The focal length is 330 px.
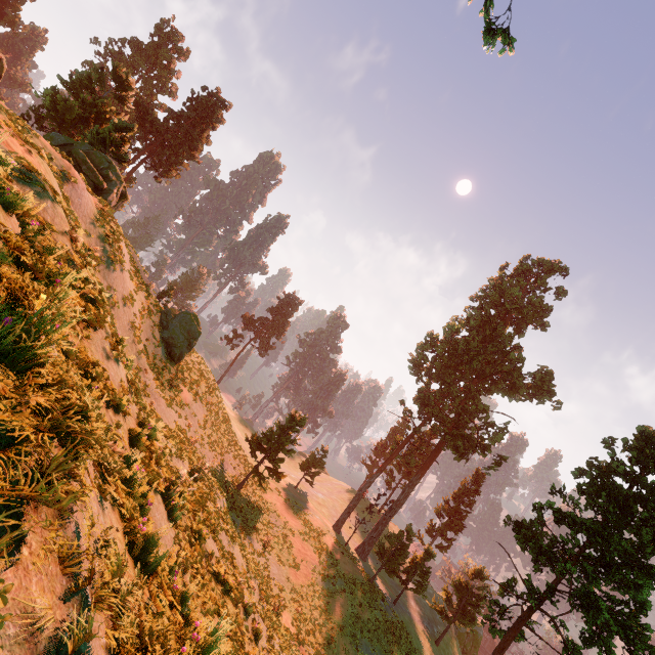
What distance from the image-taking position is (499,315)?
40.7m

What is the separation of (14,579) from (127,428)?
6800 mm

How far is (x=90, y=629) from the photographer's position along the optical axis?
162 centimetres

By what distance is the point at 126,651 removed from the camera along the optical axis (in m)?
2.37

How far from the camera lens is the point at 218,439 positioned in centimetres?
3030

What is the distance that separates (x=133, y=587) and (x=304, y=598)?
26770 millimetres

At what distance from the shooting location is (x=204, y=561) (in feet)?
30.8

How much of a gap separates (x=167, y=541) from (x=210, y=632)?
3.33m

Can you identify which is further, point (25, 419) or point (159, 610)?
point (159, 610)

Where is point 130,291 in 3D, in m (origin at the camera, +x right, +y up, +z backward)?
(-11.41, 2.10, -18.97)

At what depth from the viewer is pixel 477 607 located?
3241 centimetres

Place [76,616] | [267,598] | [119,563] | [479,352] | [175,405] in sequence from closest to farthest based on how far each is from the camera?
[76,616] → [119,563] → [267,598] → [175,405] → [479,352]

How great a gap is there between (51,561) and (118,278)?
18.7 m

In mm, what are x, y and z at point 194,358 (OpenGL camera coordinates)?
(-12590, -2965, -31109)

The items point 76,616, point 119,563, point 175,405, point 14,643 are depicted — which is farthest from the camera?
point 175,405

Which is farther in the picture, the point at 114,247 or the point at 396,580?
the point at 396,580

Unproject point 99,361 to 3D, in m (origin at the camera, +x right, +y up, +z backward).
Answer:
(-4.73, -0.71, -6.81)

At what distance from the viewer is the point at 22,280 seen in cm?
302

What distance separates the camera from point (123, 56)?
48.8 meters

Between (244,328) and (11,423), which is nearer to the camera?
(11,423)

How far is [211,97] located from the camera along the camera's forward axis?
44.8 meters

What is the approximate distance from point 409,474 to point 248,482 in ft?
96.5

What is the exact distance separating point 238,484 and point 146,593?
2861cm
